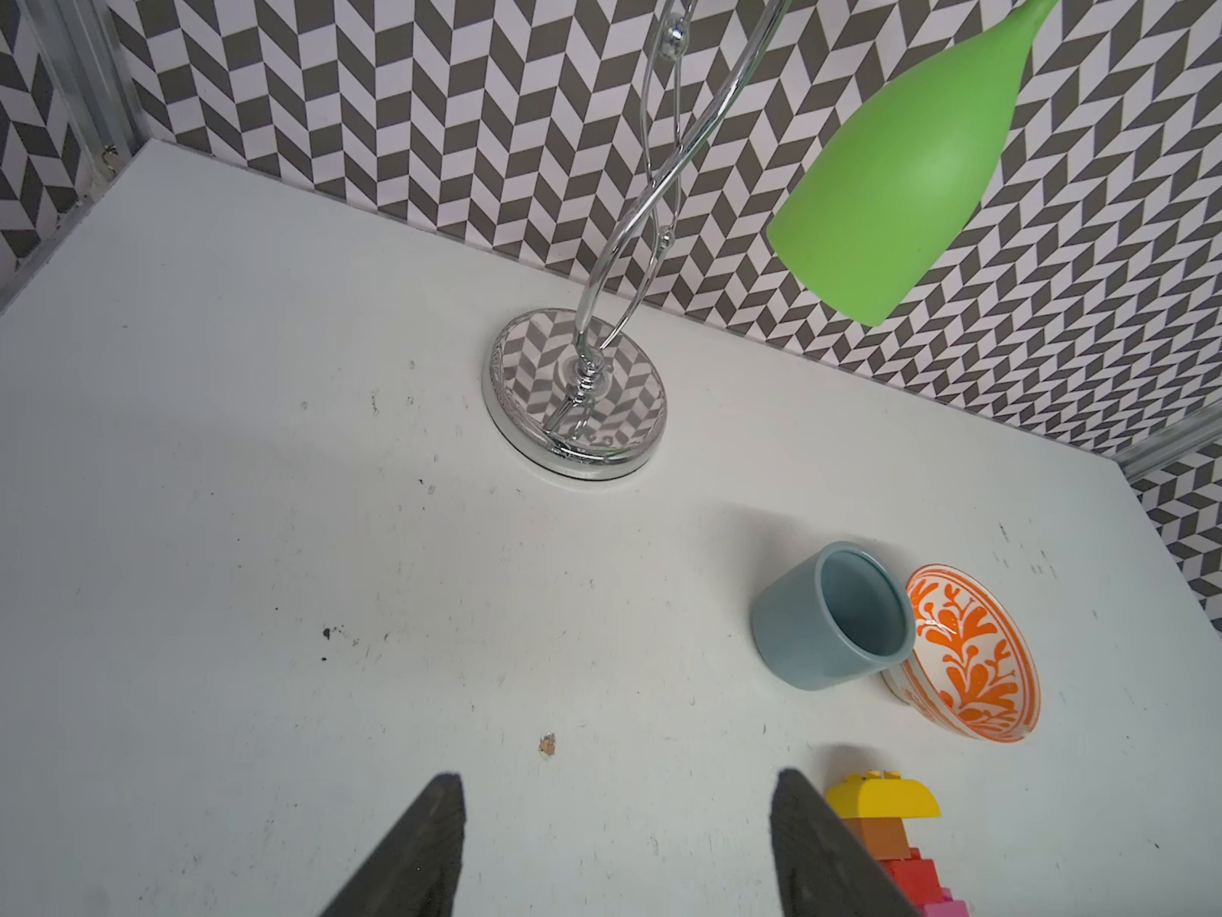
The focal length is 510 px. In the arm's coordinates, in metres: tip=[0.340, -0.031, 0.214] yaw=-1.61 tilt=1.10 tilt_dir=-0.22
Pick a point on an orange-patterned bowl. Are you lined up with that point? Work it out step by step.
Orange-patterned bowl: at (968, 673)
Where the gripper would land if lowered vertically: (454, 838)
Offset right in the image ≈ 0.361 m
Offset up in the image ≈ 0.105 m
Image right, in the arm's axes = (cos(yaw), sin(yaw)) = (cos(-1.61), sin(-1.61)) = (-0.039, -0.999)
Image up, in the arm's axes = (-sin(yaw), cos(yaw)) = (0.999, -0.039)
Move = offset right * image right + offset up * image up = 0.361 * (-0.039, -0.999) + 0.105 * (0.999, -0.039) = (0.091, -0.365) m
Target = tip + move = (0.340, -0.031) + (0.091, -0.365) = (0.431, -0.396) m
Distance to move = sqrt(0.091^2 + (-0.365)^2) = 0.376 m
Lined up (within 0.02 m)? 0.376 >= 0.02, so no
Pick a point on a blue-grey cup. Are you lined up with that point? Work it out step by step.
Blue-grey cup: at (810, 606)
Where the gripper would land if lowered vertically: (454, 838)
Offset right in the image ≈ 0.186 m
Offset up in the image ≈ 0.113 m
Image right, in the arm's axes = (cos(yaw), sin(yaw)) = (cos(-1.61), sin(-1.61)) = (-0.039, -0.999)
Image up, in the arm's axes = (-sin(yaw), cos(yaw)) = (0.999, -0.039)
Move = offset right * image right + offset up * image up = 0.186 * (-0.039, -0.999) + 0.113 * (0.999, -0.039) = (0.106, -0.190) m
Target = tip + move = (0.340, -0.031) + (0.106, -0.190) = (0.446, -0.221) m
Distance to move = sqrt(0.106^2 + (-0.190)^2) = 0.218 m
Lined up (within 0.02 m)? 0.218 >= 0.02, so no
